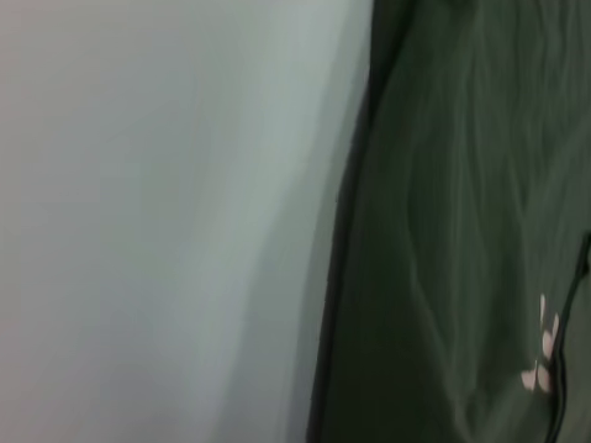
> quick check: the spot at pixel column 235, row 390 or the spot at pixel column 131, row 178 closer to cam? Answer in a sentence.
The closer one is the spot at pixel column 131, row 178.
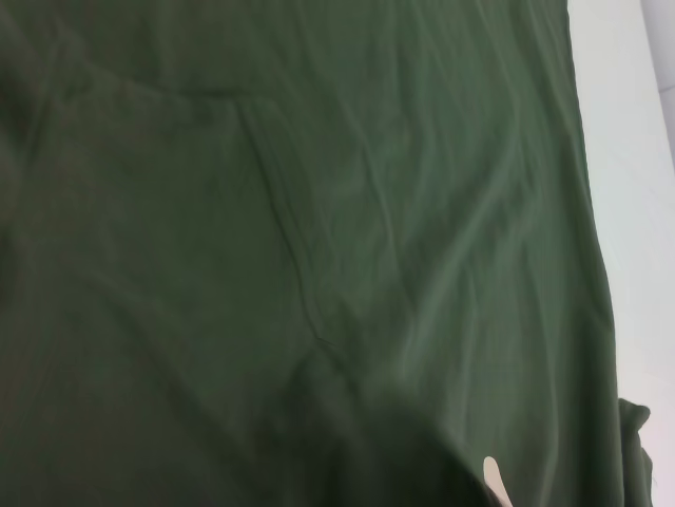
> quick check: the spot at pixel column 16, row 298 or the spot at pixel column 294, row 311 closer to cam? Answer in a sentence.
The closer one is the spot at pixel column 16, row 298.
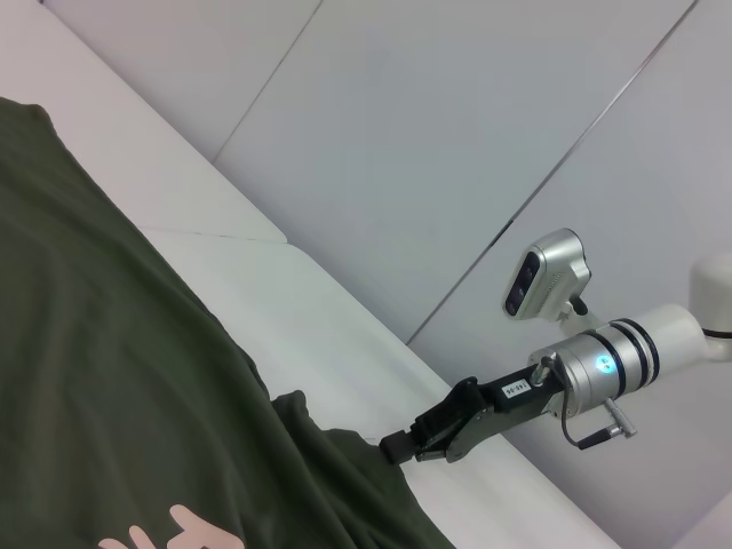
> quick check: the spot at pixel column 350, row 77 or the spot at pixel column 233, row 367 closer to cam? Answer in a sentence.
The closer one is the spot at pixel column 233, row 367.
